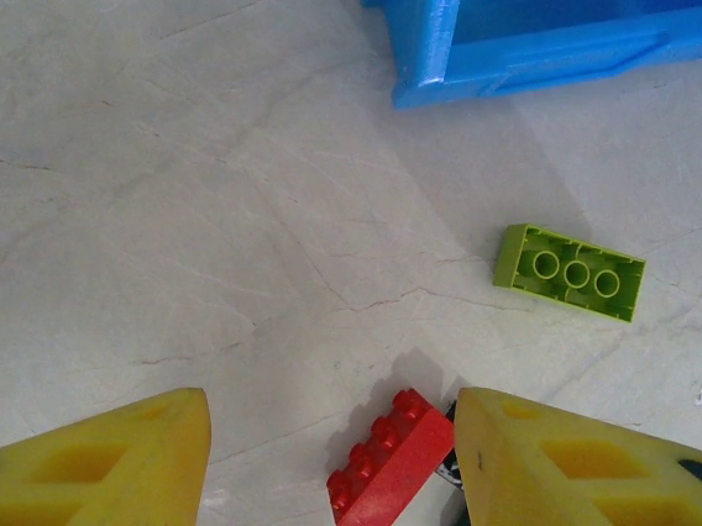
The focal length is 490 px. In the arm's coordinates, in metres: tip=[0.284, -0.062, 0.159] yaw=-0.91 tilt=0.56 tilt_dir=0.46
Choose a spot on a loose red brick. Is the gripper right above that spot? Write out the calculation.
Loose red brick: at (391, 458)
Where the gripper would land: (292, 333)
Error right in the image ≈ 0.040 m
Error up in the image ≈ -0.050 m
Image right, in the arm's axes = (cos(yaw), sin(yaw)) = (cos(-0.91), sin(-0.91)) = (0.614, -0.790)
Image up, in the arm's axes = (-sin(yaw), cos(yaw)) = (0.790, 0.614)
Move = error right * image right + error up * image up = 0.040 * (0.614, -0.790) + (-0.050) * (0.790, 0.614) = (-0.015, -0.062) m
Goal = tip + move = (0.284, -0.062) + (-0.015, -0.062) = (0.269, -0.124) m
Distance to move = sqrt((-0.015)^2 + (-0.062)^2) = 0.064 m
Lined up (within 0.02 m)? 0.064 >= 0.02, so no
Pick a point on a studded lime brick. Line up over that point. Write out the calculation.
Studded lime brick: at (570, 273)
Where the gripper would land: (292, 333)
Error right in the image ≈ 0.134 m
Error up in the image ≈ 0.027 m
Image right, in the arm's axes = (cos(yaw), sin(yaw)) = (cos(-0.91), sin(-0.91)) = (0.614, -0.790)
Image up, in the arm's axes = (-sin(yaw), cos(yaw)) = (0.790, 0.614)
Move = error right * image right + error up * image up = 0.134 * (0.614, -0.790) + 0.027 * (0.790, 0.614) = (0.104, -0.089) m
Goal = tip + move = (0.284, -0.062) + (0.104, -0.089) = (0.388, -0.151) m
Distance to move = sqrt(0.104^2 + (-0.089)^2) = 0.137 m
Lined up before moving (within 0.02 m)? 0.137 >= 0.02, so no
